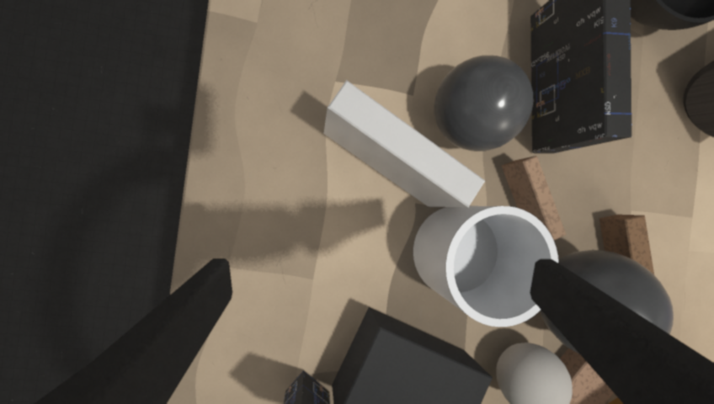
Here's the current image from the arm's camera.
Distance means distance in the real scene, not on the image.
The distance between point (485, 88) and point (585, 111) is 2.6 inches.
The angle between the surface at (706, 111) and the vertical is 0 degrees.
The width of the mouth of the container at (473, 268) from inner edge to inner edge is 2.2 inches.
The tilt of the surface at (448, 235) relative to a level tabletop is 90 degrees.
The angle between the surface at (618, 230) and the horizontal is 90 degrees.
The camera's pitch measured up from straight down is 8 degrees.
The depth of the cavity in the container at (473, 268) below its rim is 2.0 inches.
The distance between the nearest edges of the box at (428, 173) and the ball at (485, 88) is 0.8 inches.
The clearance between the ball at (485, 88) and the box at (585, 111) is 1.0 inches.
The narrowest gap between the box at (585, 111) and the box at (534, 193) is 0.6 inches.
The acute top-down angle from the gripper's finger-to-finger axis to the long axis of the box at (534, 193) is 68 degrees.
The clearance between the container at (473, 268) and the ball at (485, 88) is 1.3 inches.
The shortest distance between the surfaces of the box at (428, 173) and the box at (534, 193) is 1.9 inches.
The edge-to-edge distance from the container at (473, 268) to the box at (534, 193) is 0.8 inches.
